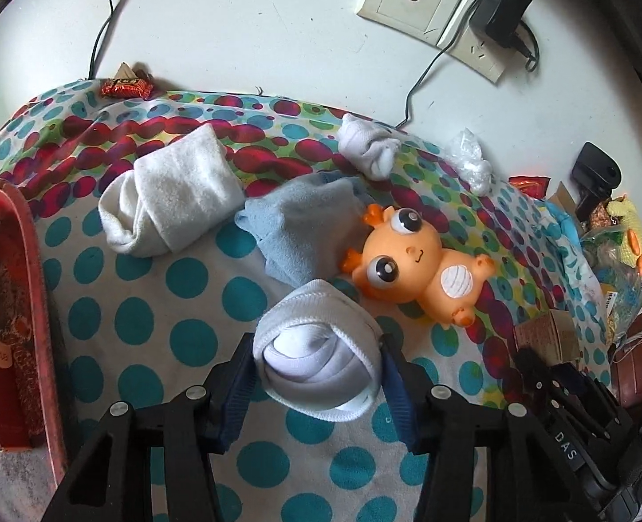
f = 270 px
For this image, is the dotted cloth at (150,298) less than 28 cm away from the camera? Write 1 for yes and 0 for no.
1

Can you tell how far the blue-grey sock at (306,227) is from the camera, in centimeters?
About 13 cm.

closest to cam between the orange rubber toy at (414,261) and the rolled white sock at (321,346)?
The rolled white sock.

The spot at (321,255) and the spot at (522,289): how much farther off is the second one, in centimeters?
About 8 cm.

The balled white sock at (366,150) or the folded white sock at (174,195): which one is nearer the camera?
The folded white sock.

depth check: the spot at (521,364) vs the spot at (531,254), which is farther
The spot at (531,254).

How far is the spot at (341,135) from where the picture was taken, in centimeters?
About 22 cm.

